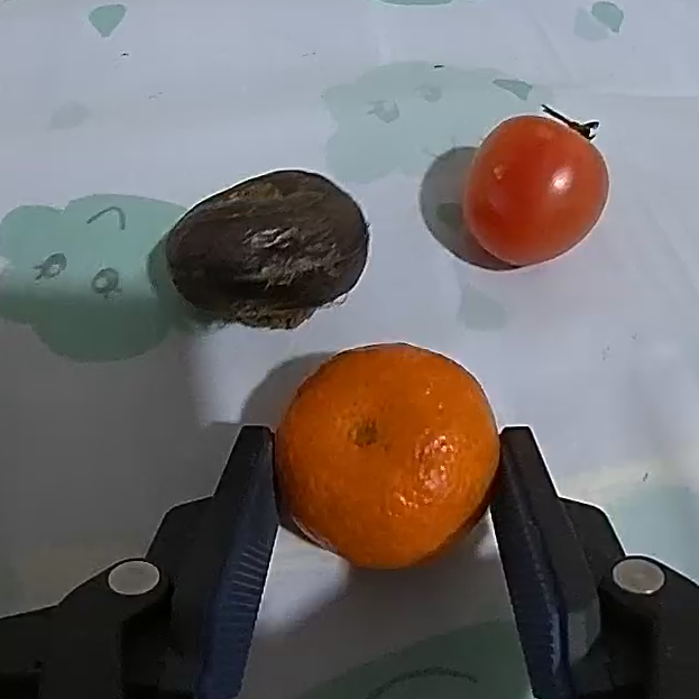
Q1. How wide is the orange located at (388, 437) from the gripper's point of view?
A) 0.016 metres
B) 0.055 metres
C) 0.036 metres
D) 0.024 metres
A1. C)

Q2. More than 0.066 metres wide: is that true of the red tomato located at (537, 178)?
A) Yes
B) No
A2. B)

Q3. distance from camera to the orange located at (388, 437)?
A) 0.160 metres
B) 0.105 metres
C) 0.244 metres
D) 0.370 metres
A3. B)

